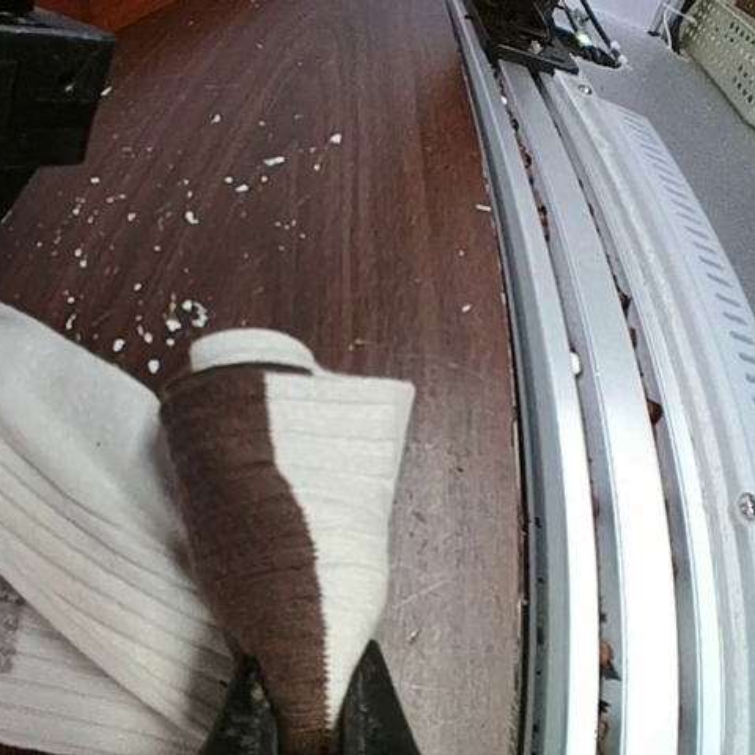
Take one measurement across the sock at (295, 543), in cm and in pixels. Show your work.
Real size ~ 3.7 cm
Opposite edges: (187, 529), (388, 556)
Apparent size = sqrt((388 - 187)**2 + (556 - 529)**2) = 203 px
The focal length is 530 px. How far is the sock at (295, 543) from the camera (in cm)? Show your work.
Distance = focal length * real size / apparent size = 530 * 3.7 / 203 = 9.7 cm
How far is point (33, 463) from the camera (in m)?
0.116
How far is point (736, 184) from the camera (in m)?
0.255
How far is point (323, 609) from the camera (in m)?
0.079
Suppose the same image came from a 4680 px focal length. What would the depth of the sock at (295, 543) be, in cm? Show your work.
Distance = focal length * real size / apparent size = 4680 * 3.7 / 203 = 85.3 cm
